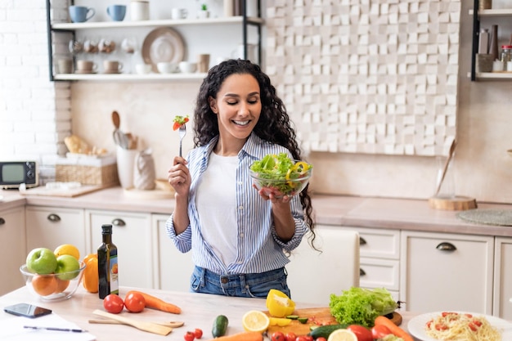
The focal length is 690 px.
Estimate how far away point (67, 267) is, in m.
2.160
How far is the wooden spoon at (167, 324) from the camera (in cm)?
200.0
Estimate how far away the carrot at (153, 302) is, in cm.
210.5
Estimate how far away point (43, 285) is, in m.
2.145
